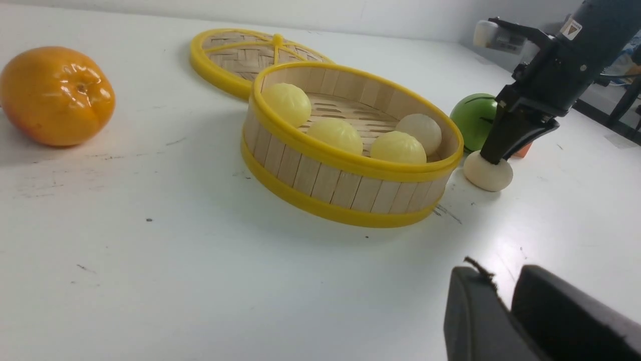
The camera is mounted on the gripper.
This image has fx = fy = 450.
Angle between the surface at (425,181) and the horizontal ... 87°
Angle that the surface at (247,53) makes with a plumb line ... 78°
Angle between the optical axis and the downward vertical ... 58°
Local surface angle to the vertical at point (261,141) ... 3°
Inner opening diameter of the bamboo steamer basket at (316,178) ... 207 mm
